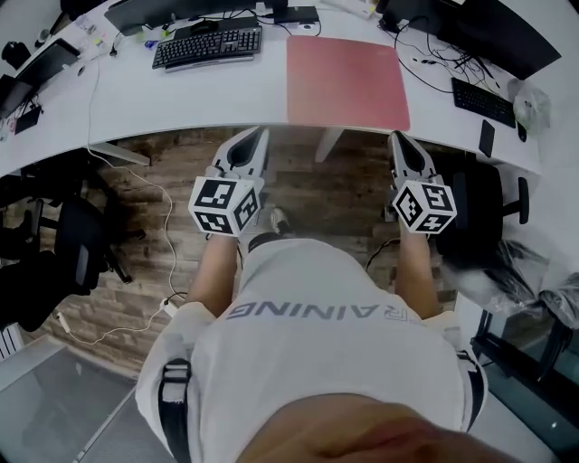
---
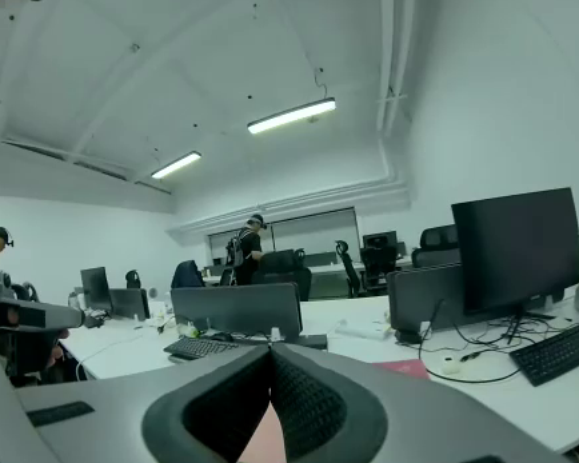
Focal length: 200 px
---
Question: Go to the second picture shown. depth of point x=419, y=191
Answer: 2.94 meters

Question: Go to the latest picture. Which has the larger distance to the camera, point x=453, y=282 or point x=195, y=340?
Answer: point x=195, y=340

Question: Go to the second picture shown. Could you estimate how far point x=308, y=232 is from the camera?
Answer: 4.20 meters

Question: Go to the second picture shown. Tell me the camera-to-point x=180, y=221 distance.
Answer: 4.92 meters

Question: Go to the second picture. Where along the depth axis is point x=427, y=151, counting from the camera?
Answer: 2.31 meters

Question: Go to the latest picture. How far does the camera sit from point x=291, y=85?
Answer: 2.57 meters

